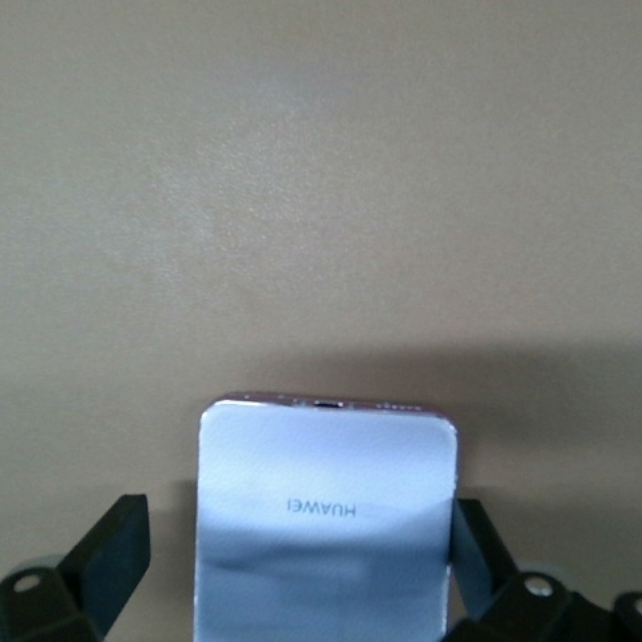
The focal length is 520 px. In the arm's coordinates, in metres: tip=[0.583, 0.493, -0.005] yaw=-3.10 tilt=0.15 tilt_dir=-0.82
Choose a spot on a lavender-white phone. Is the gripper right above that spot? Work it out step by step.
Lavender-white phone: at (325, 515)
Spot straight below the gripper: (306, 511)
Offset right in the picture ≈ 0.008 m
Offset up in the picture ≈ 0.007 m
Picture right, in the arm's axes = (cos(yaw), sin(yaw)) = (cos(-3.10), sin(-3.10)) = (-0.999, -0.042)
Picture up, in the arm's axes = (-sin(yaw), cos(yaw)) = (0.042, -0.999)
Move = offset right × picture right + offset up × picture up = 0.008 × (-0.999, -0.042) + 0.007 × (0.042, -0.999) = (-0.008, -0.007) m
Target = tip + move = (0.583, 0.493) + (-0.008, -0.007) = (0.575, 0.486) m
Distance to move = √((-0.008)² + (-0.007)²) = 0.011 m
Lined up (within 0.02 m)? 0.011 < 0.02, so yes
